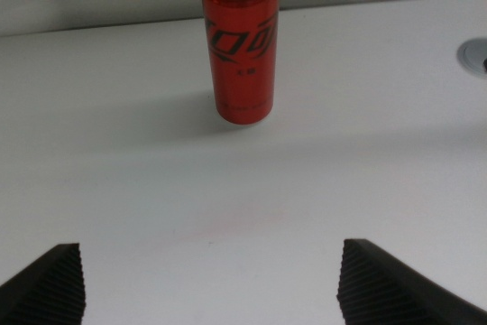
Of the red can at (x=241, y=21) and the small round grey grommet, which is nearer to your fingertips? Answer: The red can, it's closer.
